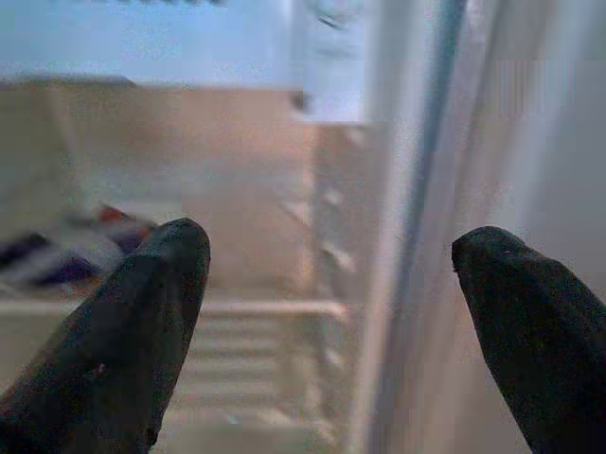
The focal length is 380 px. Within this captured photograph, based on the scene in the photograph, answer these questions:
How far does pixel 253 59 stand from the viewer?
0.766 feet

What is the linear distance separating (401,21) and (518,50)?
0.073 m

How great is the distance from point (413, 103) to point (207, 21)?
0.134 m

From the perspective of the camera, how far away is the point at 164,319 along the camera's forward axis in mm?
71

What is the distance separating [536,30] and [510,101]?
0.040m

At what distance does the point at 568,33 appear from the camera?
0.722 ft

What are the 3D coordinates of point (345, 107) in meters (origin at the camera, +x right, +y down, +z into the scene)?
(0.027, -0.074, 0.246)

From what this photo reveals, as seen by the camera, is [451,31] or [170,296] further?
[451,31]

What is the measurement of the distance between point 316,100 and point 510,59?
118mm

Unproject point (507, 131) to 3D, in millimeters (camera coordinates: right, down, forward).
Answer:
(132, -59, 247)

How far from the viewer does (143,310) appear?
0.209 ft

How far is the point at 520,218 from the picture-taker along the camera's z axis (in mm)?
275

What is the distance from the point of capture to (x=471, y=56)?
229 millimetres

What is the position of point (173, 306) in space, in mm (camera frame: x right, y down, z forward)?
(-25, 17, 75)

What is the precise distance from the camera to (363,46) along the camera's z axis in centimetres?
22.9

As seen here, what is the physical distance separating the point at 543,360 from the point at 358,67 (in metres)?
0.205

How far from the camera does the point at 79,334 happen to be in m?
0.059

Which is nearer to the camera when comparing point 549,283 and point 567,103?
point 549,283

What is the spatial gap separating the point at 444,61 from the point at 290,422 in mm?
418

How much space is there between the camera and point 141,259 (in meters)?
0.074

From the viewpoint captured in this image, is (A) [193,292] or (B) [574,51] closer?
(A) [193,292]
